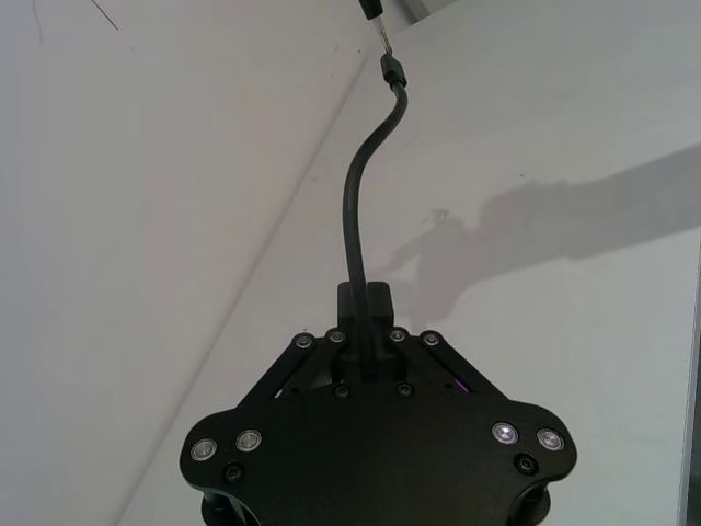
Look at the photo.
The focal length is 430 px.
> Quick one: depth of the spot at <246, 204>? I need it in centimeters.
63.1
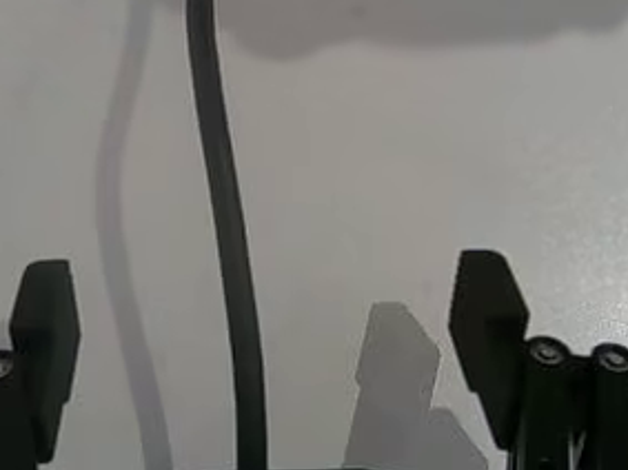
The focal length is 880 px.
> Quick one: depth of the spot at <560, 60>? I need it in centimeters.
20.4
